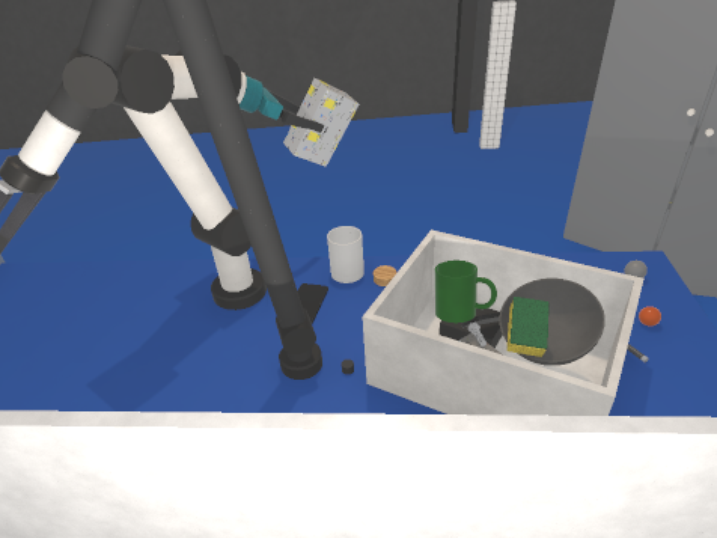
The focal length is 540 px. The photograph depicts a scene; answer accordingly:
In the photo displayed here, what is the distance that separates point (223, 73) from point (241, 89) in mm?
409

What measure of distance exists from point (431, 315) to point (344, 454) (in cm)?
63.2

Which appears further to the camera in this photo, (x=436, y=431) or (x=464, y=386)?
(x=464, y=386)

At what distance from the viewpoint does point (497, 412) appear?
2.885 feet

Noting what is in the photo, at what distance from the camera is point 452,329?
1.058m

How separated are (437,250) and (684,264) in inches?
70.56

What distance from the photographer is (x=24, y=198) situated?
78.0 cm

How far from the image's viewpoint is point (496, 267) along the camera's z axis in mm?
1077

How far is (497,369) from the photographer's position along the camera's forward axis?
0.827m

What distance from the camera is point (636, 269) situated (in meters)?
1.193

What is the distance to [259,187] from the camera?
2.638ft

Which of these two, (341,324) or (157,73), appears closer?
(157,73)

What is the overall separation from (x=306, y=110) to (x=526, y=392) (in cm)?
78.5

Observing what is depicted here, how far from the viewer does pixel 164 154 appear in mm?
961

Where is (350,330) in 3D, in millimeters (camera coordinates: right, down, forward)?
(-17, 132, 1136)

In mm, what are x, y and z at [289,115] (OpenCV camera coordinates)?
(-143, -320, 1144)

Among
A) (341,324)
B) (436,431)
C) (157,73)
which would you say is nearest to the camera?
(436,431)

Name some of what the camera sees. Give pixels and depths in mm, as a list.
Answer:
- sponge [527, 326]: 880 mm
- bowl [565, 320]: 963 mm
- box [326, 113]: 1230 mm
- mug [460, 291]: 935 mm
